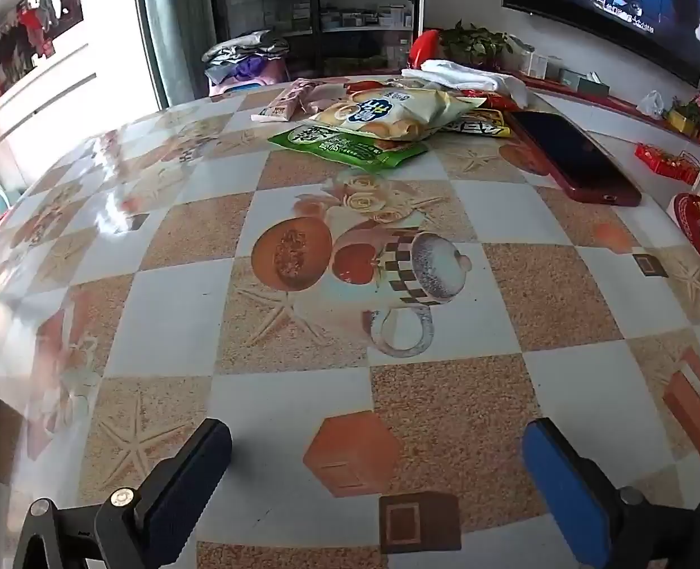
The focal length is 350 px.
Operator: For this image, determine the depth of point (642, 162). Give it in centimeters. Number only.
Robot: 156.1
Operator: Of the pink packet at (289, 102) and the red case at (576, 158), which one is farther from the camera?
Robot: pink packet
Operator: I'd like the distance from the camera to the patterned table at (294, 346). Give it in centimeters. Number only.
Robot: 13.5
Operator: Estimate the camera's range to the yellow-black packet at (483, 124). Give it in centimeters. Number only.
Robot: 26.0
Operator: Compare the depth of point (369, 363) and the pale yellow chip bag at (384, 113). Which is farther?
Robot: pale yellow chip bag at (384, 113)
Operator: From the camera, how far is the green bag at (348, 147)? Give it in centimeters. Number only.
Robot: 23.6
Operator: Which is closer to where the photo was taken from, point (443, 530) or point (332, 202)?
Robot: point (443, 530)
